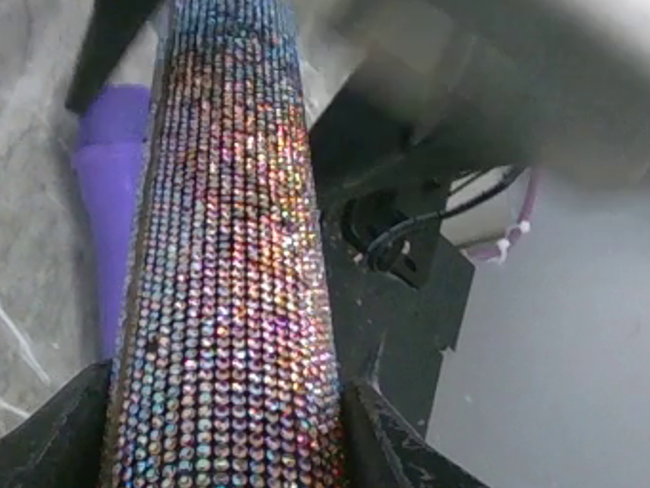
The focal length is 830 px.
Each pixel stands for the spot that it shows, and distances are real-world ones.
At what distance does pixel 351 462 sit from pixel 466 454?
41.0 centimetres

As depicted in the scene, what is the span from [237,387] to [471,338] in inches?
17.32

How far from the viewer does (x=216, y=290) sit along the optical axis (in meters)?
0.128

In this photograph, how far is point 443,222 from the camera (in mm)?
540

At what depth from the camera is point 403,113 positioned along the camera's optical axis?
18.8 cm

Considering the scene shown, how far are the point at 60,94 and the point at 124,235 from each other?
0.081 meters

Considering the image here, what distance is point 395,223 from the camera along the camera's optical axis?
0.500m

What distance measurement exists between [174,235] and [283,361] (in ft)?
0.109

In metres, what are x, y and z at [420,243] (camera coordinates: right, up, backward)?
(0.058, 0.000, -0.517)

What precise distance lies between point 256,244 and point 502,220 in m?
0.469

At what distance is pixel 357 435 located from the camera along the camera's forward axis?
119 mm

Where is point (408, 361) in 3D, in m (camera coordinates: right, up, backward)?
(0.049, -0.070, -0.492)

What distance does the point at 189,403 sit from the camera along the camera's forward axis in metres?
0.111

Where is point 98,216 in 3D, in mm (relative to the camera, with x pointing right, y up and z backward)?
(-97, 11, -346)

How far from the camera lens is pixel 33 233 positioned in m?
0.350

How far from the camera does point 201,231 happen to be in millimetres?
139

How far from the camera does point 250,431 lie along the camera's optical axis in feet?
0.355
